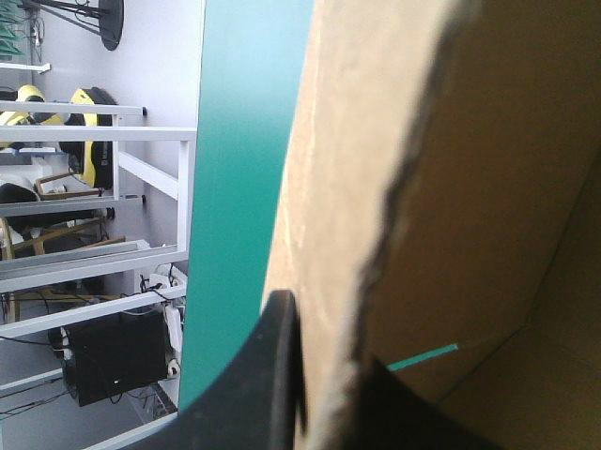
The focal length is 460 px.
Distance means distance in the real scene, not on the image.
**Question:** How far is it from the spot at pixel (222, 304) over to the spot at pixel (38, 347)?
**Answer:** roughly 11.5 feet

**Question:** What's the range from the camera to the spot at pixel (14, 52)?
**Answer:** roughly 13.7 feet

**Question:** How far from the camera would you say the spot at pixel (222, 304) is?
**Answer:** roughly 1.8 feet

